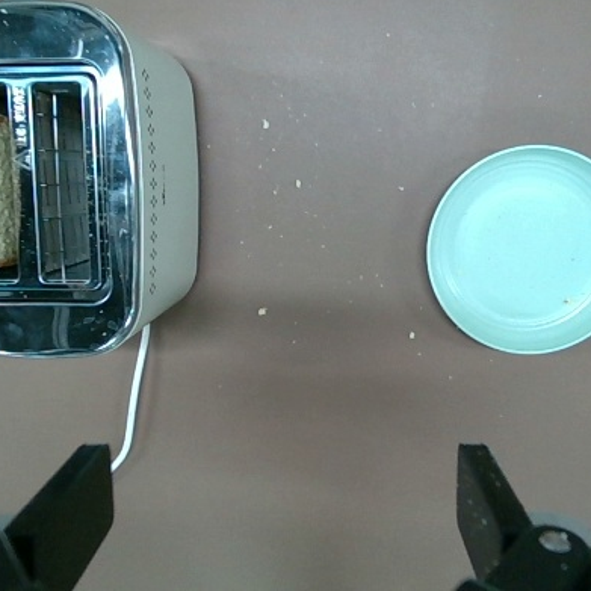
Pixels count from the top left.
**How far does the arm still need to advance before the fingertips are even with the toaster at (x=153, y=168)? A rough figure will do.**
0.27 m

**Estimate the sideways and vertical offset of the toaster from the gripper's line of sight. A rough figure will do.**
left 0.11 m and up 0.09 m

